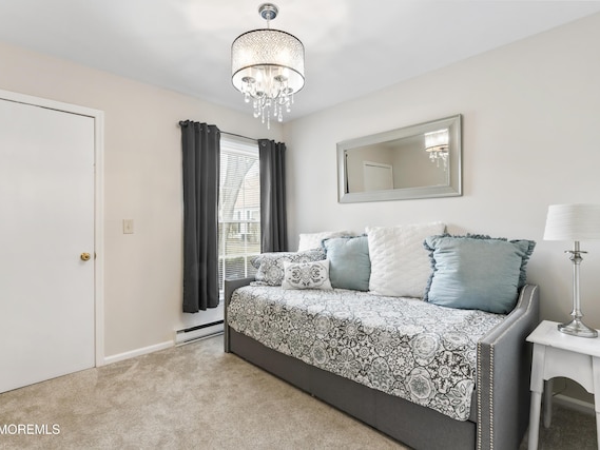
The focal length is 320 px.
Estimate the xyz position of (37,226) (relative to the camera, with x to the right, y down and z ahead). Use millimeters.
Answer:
(-1890, 7, 2243)

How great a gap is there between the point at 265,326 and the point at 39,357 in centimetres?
164

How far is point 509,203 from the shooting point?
7.50 ft

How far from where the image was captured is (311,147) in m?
3.65

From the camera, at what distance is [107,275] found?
2565 mm

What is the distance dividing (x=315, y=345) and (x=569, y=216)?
153 centimetres

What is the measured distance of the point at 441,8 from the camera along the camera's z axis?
1.91 meters

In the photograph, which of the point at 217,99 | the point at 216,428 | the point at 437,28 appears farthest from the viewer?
the point at 217,99

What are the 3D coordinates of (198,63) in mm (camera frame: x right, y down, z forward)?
(-792, -1259, 2464)

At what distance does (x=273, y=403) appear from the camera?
6.65 feet

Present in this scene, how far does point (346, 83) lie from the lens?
2871 millimetres

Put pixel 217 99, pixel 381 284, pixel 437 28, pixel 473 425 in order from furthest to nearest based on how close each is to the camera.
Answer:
pixel 217 99
pixel 381 284
pixel 437 28
pixel 473 425

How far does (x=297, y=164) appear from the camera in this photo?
381cm

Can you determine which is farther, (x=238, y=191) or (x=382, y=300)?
(x=238, y=191)

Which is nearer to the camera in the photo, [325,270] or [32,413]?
[32,413]

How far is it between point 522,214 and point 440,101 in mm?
1087

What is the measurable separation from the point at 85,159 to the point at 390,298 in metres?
2.58

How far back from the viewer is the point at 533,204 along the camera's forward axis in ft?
7.18

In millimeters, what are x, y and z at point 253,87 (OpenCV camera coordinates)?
(-277, -813, 1882)

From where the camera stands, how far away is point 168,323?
293cm

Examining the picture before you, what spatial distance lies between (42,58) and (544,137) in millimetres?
3565

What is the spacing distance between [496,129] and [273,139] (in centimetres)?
233

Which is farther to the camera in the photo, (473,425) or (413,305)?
(413,305)
